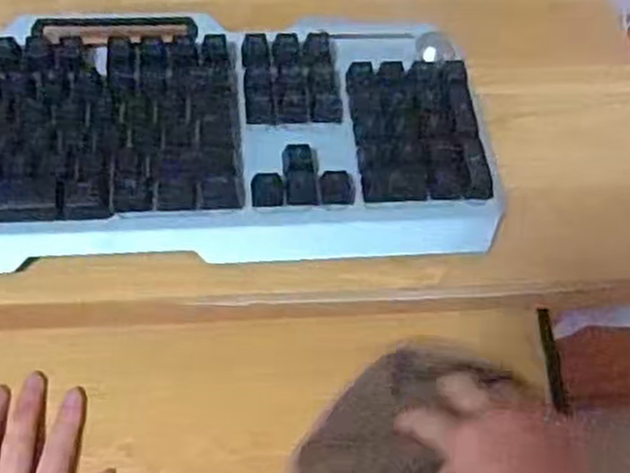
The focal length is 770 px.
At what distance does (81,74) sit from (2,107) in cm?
4.8

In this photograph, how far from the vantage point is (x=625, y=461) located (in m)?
1.25

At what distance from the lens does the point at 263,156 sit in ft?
1.45

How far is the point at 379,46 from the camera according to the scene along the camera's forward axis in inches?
19.26

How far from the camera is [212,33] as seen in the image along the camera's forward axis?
1.574 feet

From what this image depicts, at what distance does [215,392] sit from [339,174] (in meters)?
0.26

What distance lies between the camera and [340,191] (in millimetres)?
437

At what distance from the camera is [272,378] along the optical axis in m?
0.62

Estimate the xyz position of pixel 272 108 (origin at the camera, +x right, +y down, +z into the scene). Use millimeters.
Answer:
(-26, -75, 461)

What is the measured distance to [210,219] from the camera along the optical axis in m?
0.43

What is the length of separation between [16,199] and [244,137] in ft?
0.43

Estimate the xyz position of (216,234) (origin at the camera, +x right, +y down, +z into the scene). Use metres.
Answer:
(-0.055, -0.001, 0.427)

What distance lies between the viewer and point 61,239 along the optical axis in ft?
1.35

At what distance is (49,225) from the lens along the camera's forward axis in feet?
1.35

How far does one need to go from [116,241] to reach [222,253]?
5.8 centimetres

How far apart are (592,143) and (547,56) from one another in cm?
7.5

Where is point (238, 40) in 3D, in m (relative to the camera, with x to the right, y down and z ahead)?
(-0.047, -0.119, 0.477)
